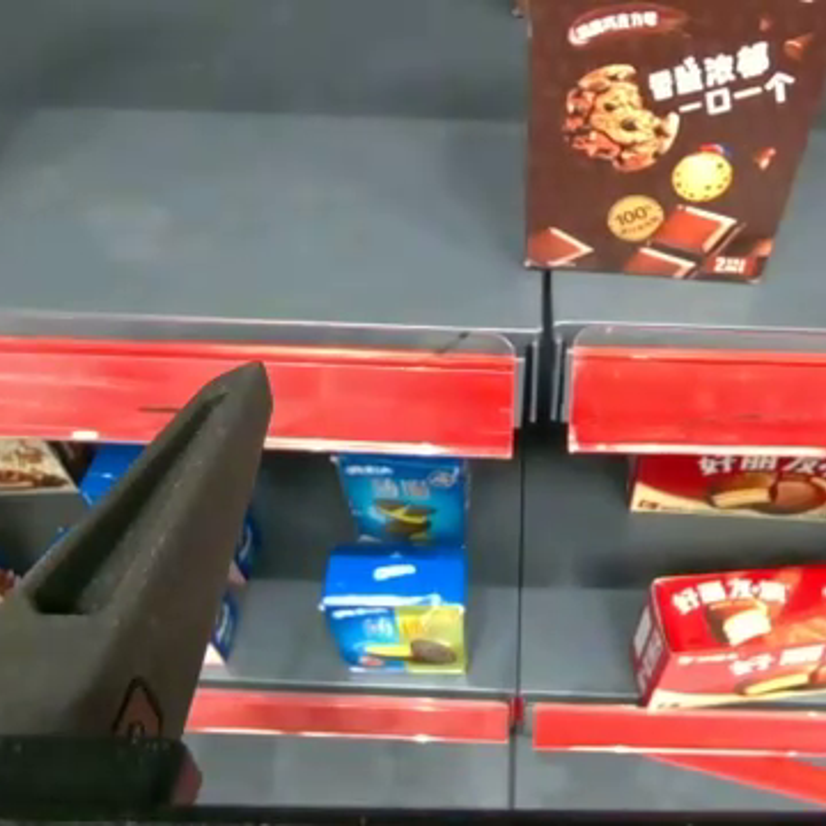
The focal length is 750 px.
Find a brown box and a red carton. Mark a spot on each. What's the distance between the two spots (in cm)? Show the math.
Brown box: pixel (680, 81), depth ≈ 24.1 cm
Red carton: pixel (801, 629), depth ≈ 50.2 cm
Gap across the image ≈ 28.9 cm
Depth gap = 50.2 - 24.1 = 26.1 cm
Distance = sqrt(gap across the image^2 + depth gap^2) = sqrt(28.9^2 + 26.1^2) = 38.9 cm
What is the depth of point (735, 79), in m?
0.237
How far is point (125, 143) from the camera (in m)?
0.343
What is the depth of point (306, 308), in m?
0.285
